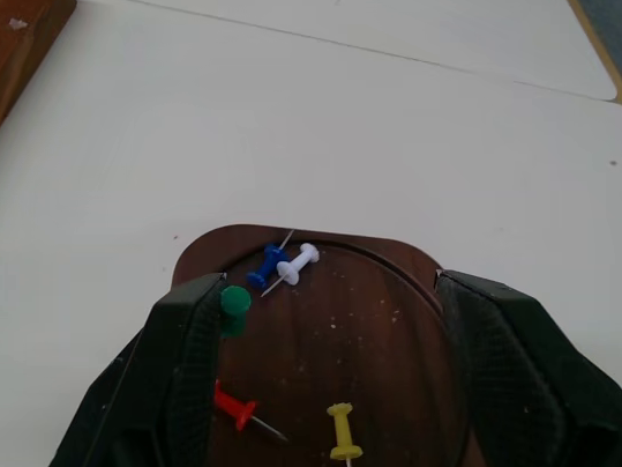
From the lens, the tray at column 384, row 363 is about 138 mm away.
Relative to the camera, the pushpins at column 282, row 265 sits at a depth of 143 mm.
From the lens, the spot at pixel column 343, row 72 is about 231 mm away.
